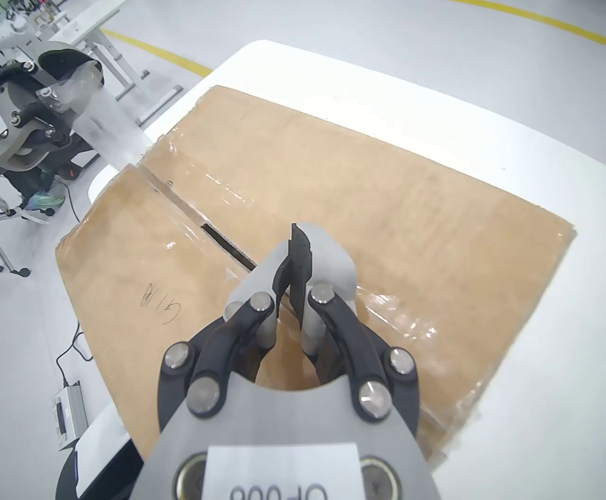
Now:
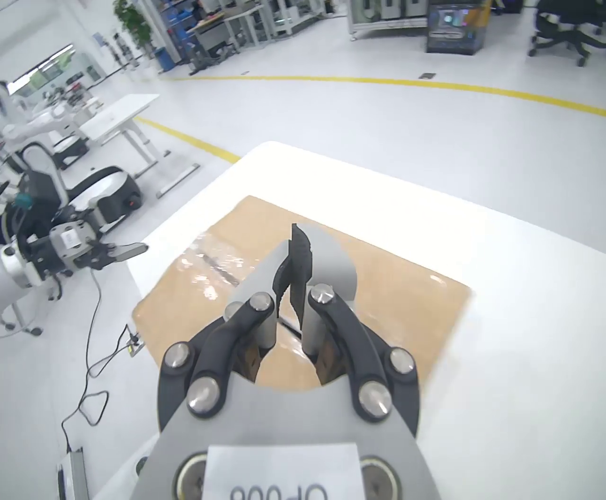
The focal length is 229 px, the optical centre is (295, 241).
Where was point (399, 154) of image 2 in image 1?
[417, 81]
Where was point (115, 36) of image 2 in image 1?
out of view
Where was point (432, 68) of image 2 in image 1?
out of view
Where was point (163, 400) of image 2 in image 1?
on the gripper
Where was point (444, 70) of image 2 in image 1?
out of view
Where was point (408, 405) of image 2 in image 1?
on the gripper
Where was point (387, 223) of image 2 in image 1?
[410, 148]
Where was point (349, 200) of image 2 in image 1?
[361, 117]
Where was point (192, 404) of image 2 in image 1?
on the gripper
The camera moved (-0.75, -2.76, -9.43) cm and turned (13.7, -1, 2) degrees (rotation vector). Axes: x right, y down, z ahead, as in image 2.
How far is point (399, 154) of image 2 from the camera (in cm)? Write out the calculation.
In image 1: (417, 81)
Lens distortion: too large to triangulate
Depth by eye ≈ 143.4 cm
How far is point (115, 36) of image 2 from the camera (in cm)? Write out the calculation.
In image 1: out of view, so can't triangulate
Depth by eye ≈ 439.2 cm
